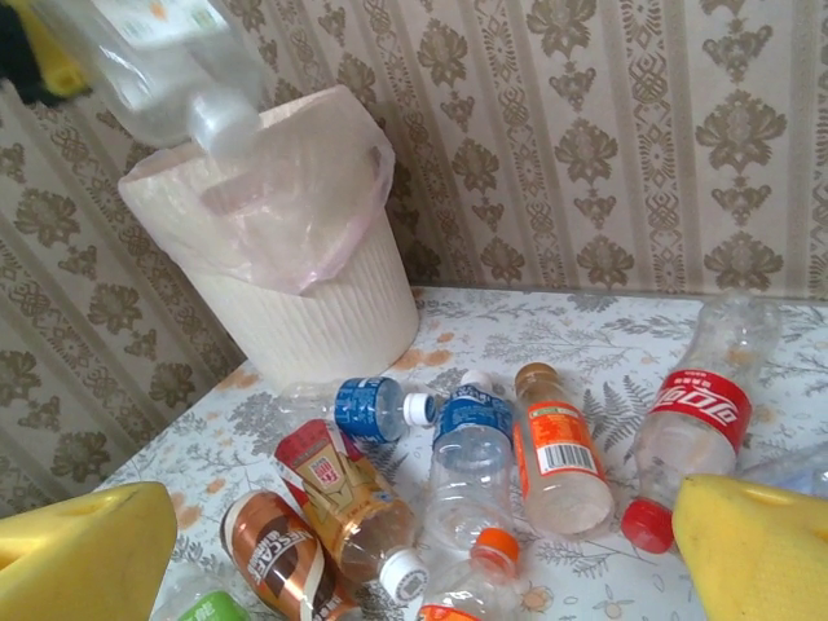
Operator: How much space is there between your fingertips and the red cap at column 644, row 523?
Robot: 26.8 cm.
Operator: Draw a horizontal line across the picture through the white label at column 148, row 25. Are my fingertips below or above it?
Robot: Below.
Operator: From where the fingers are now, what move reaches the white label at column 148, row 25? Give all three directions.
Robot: 15.4 cm to the left / 9.9 cm up / 26.0 cm forward.
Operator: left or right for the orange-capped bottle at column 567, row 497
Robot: Right.
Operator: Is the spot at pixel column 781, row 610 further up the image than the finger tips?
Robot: No.
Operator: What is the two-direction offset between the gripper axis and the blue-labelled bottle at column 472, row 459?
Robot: 4.2 cm to the right / 18.8 cm down.
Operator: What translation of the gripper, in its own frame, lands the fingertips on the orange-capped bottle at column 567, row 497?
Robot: 9.8 cm to the right / 17.9 cm down / 17.7 cm forward.
